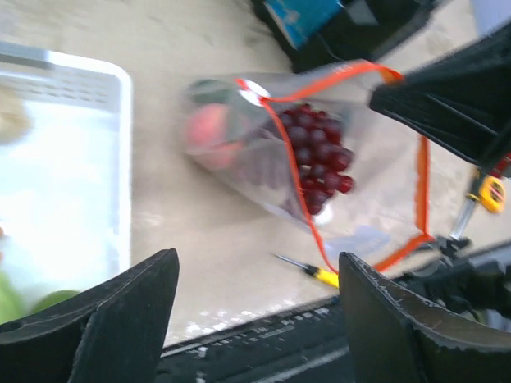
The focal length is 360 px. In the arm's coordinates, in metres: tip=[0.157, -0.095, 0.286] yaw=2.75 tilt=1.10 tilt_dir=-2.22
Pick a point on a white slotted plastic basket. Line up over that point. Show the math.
White slotted plastic basket: pixel (47, 182)
Going straight down, the gripper lands at: (157, 264)
Offset right in the image ≈ -0.114 m
Offset up in the image ≈ 0.080 m
Image right, in the arm's axes = (cos(yaw), sin(yaw)) = (cos(2.75), sin(2.75)) = (-0.924, 0.382)
Image up, in the arm's axes = (-sin(yaw), cos(yaw)) = (-0.382, -0.924)
Move = offset right * image right + offset up * image up = -0.114 * (-0.924, 0.382) + 0.080 * (-0.382, -0.924) = (0.075, -0.117) m
Goal = tip + move = (0.157, -0.095) + (0.075, -0.117) = (0.232, -0.212) m
Distance to move = sqrt(0.075^2 + (-0.117)^2) = 0.139 m
Lined up to begin with (within 0.02 m)? 0.139 >= 0.02, so no
